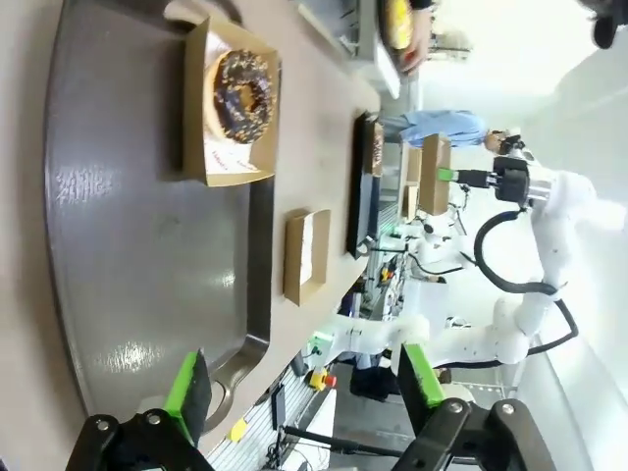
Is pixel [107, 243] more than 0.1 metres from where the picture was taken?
yes
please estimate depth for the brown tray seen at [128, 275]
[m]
0.25 metres
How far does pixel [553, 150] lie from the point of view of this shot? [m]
3.55 metres
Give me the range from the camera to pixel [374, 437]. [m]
3.76 metres
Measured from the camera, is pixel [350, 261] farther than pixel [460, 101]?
no
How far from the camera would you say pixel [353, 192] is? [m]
0.89 metres
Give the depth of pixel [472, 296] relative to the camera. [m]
4.15 metres
